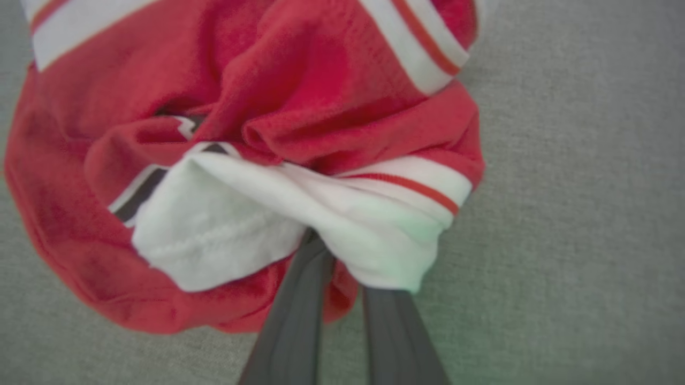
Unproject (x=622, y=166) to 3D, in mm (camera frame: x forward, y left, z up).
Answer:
(120, -137, 10)

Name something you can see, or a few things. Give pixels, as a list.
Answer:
- garment [299, 97]

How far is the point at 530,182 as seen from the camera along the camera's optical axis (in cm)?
10.9

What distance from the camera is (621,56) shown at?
14.6 centimetres

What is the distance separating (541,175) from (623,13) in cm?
16.1

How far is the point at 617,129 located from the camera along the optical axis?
5.03 inches

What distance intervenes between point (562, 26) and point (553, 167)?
10.4 cm

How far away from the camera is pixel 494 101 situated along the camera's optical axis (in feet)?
0.430

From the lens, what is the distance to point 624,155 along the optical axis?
0.122 meters

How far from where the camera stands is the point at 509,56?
0.463 feet

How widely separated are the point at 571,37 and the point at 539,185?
4.45 inches

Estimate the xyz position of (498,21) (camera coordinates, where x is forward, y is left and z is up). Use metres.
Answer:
(0.149, -0.092, 0.098)

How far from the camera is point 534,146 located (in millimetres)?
123

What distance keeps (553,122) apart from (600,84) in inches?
1.79

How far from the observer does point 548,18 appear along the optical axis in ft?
0.502
